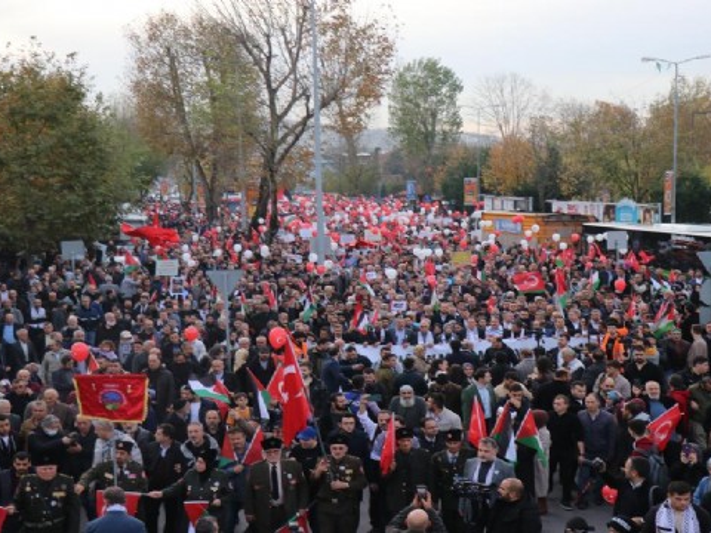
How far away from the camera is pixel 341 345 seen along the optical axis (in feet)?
54.2

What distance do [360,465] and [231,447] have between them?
1203 mm

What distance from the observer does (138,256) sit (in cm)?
3903

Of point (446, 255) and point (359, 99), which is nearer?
point (446, 255)

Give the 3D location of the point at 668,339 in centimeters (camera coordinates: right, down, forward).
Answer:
(437, 102, 1709)

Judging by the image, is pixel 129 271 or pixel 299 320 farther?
pixel 129 271

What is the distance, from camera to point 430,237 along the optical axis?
45.1m

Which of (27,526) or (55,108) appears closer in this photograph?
(27,526)

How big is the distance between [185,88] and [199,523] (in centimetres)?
4864

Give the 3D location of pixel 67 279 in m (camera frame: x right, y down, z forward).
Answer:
(-6.78, 0.30, 28.86)

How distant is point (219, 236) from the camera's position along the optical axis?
164ft

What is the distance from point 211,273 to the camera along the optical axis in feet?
55.9

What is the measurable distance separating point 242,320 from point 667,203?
3325 cm

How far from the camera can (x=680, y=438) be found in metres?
12.5

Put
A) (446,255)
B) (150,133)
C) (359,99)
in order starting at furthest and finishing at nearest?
(150,133) → (359,99) → (446,255)

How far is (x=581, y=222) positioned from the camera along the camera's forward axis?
44219mm

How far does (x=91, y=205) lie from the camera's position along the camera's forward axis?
34.4m

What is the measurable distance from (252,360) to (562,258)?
18098 millimetres

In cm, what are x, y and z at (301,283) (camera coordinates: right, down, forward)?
(-117, 37, 2659)

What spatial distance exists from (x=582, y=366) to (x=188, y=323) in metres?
7.66

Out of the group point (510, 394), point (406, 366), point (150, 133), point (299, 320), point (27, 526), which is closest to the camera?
point (27, 526)

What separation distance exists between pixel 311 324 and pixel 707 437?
32.9ft

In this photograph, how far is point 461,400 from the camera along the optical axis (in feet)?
44.7
